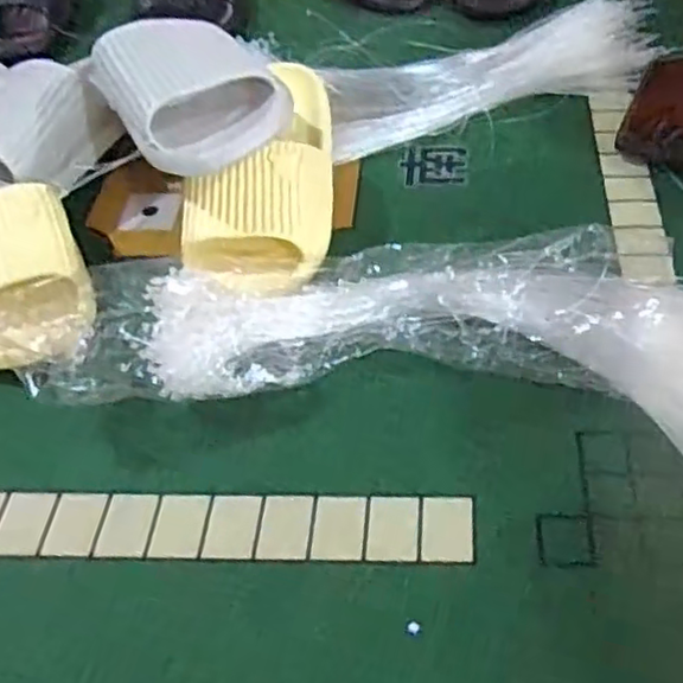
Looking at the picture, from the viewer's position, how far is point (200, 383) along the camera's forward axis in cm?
49.4

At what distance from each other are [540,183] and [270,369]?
28.7 centimetres

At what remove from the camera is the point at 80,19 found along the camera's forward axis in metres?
0.876

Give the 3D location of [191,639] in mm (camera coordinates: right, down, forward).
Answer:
(-78, 158, 424)

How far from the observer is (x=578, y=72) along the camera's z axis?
71.5 cm

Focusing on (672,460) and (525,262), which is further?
(525,262)

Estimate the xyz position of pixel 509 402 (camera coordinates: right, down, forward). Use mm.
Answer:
(110, 40, 497)

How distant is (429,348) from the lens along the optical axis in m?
0.513

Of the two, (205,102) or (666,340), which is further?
(205,102)

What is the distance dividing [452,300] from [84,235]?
31.3 cm

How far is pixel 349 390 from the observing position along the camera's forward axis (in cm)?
52.0

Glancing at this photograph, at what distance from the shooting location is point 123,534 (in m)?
0.472

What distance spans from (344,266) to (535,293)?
0.446 ft

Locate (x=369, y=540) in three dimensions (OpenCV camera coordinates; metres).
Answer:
(0.017, 0.113, 0.445)

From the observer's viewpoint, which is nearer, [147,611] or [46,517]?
[147,611]

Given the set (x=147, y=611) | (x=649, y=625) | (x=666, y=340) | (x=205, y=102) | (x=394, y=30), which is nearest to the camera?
(x=649, y=625)

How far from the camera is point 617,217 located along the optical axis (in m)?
0.596

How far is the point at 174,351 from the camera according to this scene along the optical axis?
1.630 ft

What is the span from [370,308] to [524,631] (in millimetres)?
224

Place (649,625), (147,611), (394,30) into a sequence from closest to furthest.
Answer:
(649,625) → (147,611) → (394,30)

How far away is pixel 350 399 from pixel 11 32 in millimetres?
571

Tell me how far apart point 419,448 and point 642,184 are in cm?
29.9

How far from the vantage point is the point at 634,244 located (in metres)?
0.575
